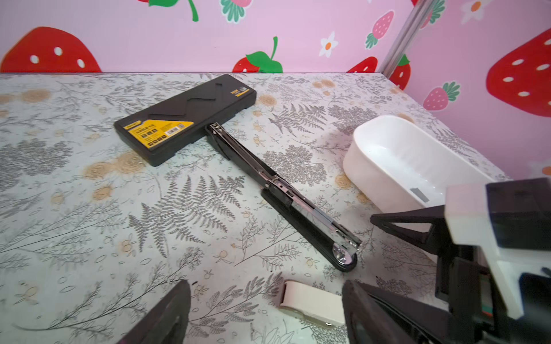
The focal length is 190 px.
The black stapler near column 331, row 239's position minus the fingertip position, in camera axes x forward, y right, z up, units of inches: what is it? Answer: (5.8, 3.2, -0.8)
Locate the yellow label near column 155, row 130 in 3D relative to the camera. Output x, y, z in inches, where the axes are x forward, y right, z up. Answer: (11.5, -6.6, 2.7)
